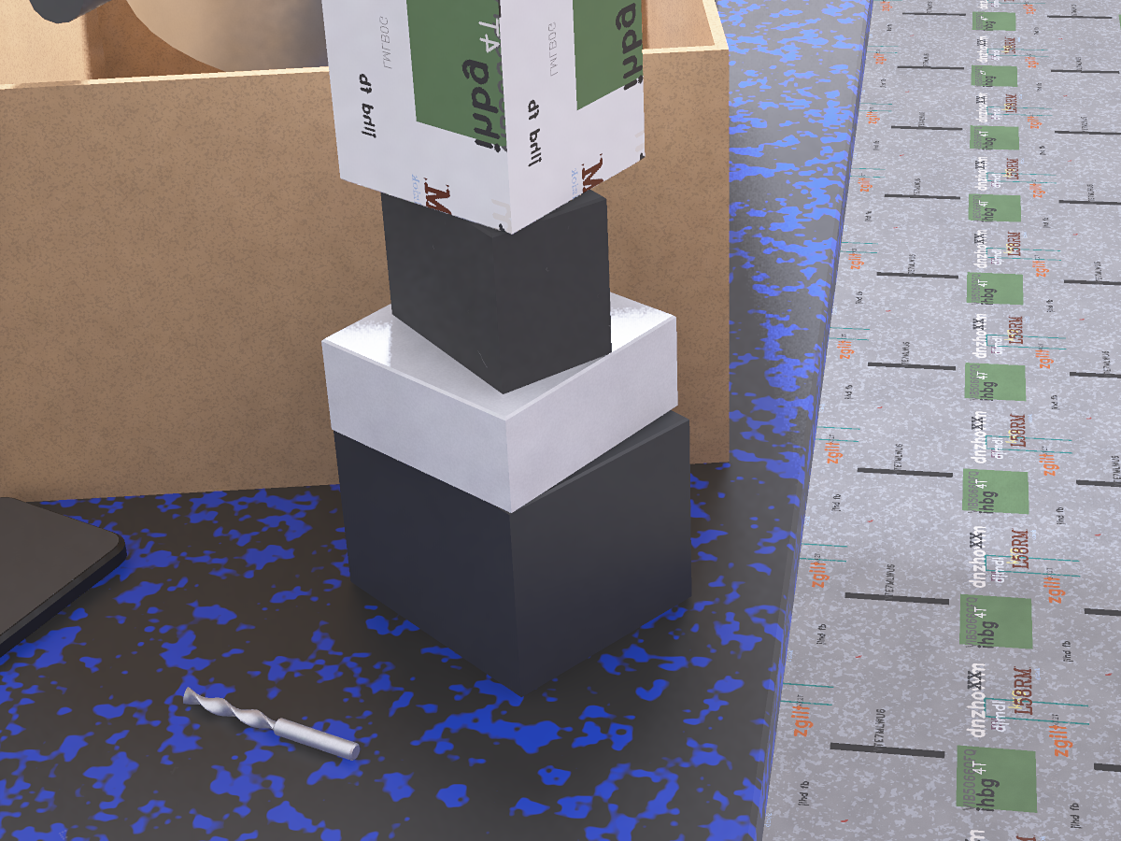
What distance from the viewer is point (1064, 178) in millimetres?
2956

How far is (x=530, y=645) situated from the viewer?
69.8 cm

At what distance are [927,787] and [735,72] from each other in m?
0.921

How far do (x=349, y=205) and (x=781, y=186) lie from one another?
0.333 metres

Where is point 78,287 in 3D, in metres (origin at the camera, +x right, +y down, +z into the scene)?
(-0.176, -0.049, 0.775)

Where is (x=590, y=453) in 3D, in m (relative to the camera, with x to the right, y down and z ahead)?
(0.010, 0.011, 0.687)

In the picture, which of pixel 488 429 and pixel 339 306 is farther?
pixel 339 306

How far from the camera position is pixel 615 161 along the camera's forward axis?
2.162ft

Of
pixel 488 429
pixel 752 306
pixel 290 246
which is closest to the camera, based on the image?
pixel 488 429

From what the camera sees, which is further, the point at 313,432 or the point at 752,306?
the point at 752,306

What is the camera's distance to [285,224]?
76.5 cm

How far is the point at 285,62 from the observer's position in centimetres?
93.0

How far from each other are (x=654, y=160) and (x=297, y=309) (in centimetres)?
14.3

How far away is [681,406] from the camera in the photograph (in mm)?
812

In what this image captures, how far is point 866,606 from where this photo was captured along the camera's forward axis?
2.123 meters

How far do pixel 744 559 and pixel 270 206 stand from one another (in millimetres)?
213

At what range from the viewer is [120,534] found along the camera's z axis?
800 mm
